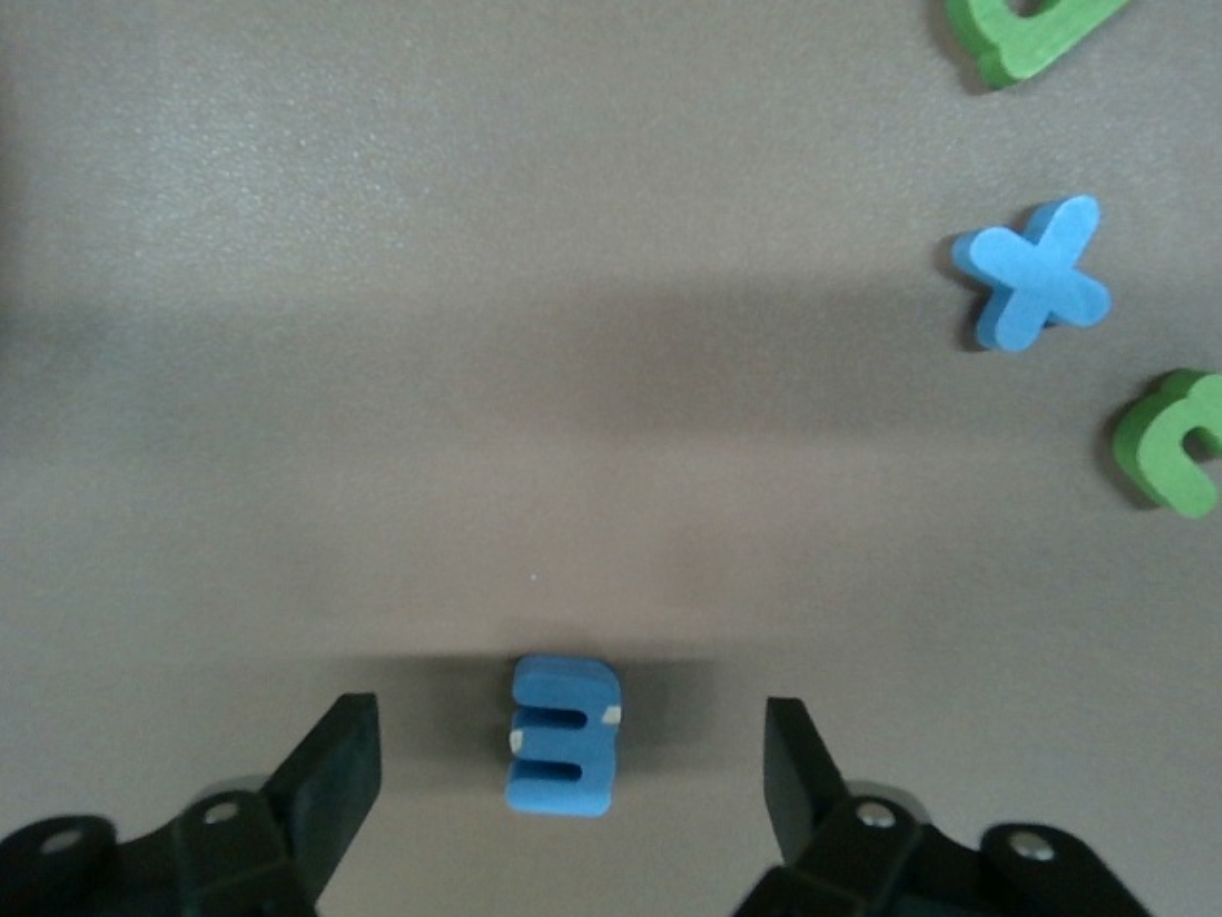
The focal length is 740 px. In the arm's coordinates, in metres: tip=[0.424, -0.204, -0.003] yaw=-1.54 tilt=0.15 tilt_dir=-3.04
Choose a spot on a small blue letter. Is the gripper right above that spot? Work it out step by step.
Small blue letter: at (566, 734)
Going straight down, the gripper lands at: (570, 746)
Error right in the picture ~ -0.001 m
Error up in the picture ~ 0.003 m
Picture right, in the arm's axes = (cos(yaw), sin(yaw)) = (cos(-1.54), sin(-1.54)) = (0.031, -1.000)
Picture up, in the arm's axes = (-sin(yaw), cos(yaw)) = (1.000, 0.031)
Move = error right * picture right + error up * picture up = -0.001 * (0.031, -1.000) + 0.003 * (1.000, 0.031) = (0.003, 0.001) m
New position = tip + move = (0.424, -0.204) + (0.003, 0.001) = (0.427, -0.203) m
Distance to move = sqrt(0.003**2 + 0.001**2) = 0.003 m
Lined up (within 0.02 m)? 0.003 < 0.02, so yes
